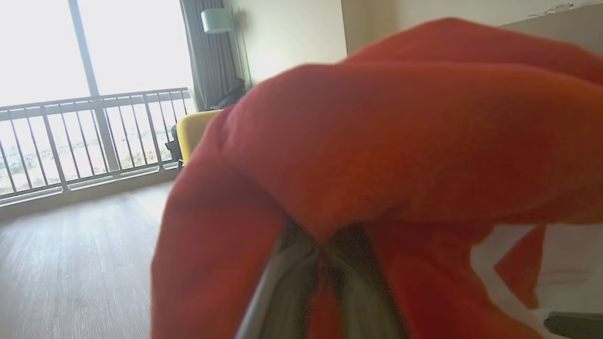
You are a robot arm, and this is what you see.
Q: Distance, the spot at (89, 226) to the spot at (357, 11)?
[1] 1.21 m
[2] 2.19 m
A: 2
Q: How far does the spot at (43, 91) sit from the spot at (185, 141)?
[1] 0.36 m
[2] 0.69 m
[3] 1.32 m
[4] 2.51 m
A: 3
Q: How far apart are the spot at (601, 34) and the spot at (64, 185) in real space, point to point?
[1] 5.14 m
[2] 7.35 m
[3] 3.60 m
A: 3
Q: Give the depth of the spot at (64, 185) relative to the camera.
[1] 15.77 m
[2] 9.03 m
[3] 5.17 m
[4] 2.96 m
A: 4
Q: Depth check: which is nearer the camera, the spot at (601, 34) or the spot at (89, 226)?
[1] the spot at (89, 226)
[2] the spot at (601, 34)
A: 2
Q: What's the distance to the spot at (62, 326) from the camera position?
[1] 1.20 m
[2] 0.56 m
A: 1
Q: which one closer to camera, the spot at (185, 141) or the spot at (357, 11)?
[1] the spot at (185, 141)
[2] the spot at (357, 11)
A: 2
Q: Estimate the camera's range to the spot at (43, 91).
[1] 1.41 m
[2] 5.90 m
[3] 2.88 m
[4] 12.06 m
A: 3
